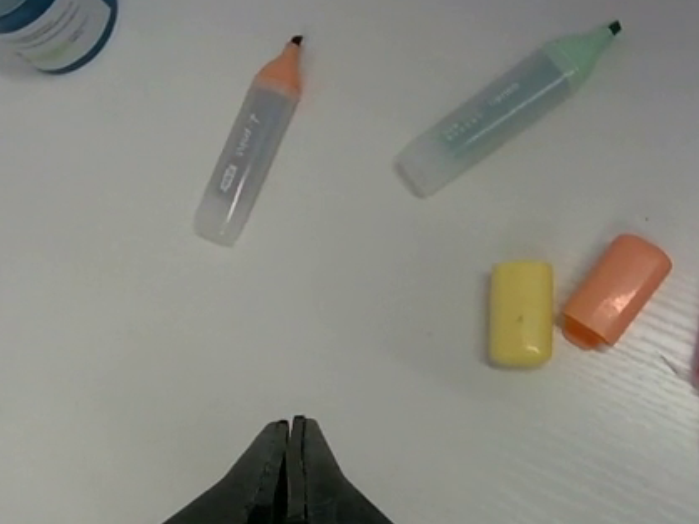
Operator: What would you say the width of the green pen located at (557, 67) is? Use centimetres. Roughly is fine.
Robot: 2 centimetres
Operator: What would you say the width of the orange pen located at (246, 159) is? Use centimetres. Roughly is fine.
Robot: 2 centimetres
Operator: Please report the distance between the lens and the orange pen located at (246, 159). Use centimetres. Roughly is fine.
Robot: 30 centimetres
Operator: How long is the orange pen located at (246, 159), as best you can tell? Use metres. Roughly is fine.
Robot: 0.10 metres
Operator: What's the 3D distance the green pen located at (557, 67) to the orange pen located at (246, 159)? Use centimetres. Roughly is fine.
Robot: 14 centimetres
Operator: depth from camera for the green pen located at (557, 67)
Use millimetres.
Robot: 268 millimetres
